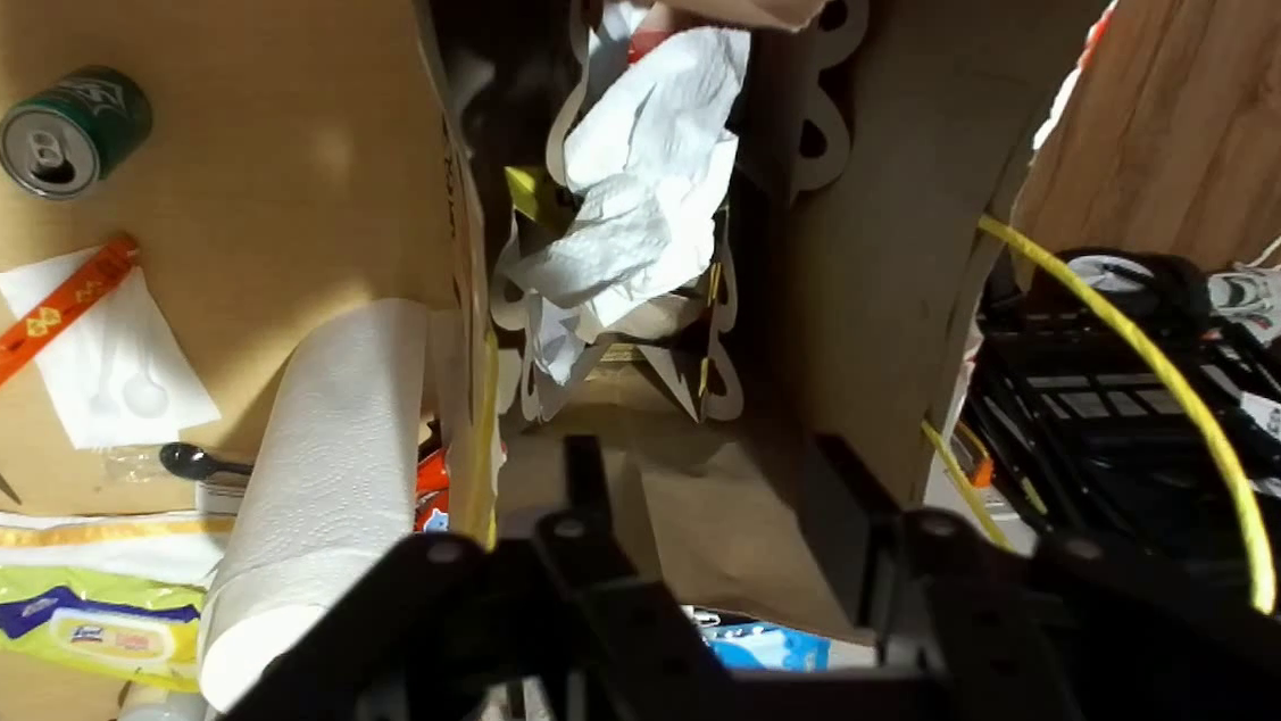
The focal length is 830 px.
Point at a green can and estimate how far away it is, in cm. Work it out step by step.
Position in the image: (71, 135)
Opposite edges: (49, 87), (102, 180)
Size in pixels = √((102 - 49)² + (180 - 87)²) = 107 px
True size ≈ 6.0 cm
Depth = focal length × true size / size in pixels = 830 × 6.0 / 107 = 46.5 cm
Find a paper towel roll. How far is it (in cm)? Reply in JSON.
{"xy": [332, 433], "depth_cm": 51.1}
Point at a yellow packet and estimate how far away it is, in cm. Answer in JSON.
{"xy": [92, 638], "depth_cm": 75.9}
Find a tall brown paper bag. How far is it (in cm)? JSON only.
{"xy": [876, 250], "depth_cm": 33.9}
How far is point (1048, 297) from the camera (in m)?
1.611
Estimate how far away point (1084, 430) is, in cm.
129.7
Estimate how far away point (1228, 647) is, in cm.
9.8
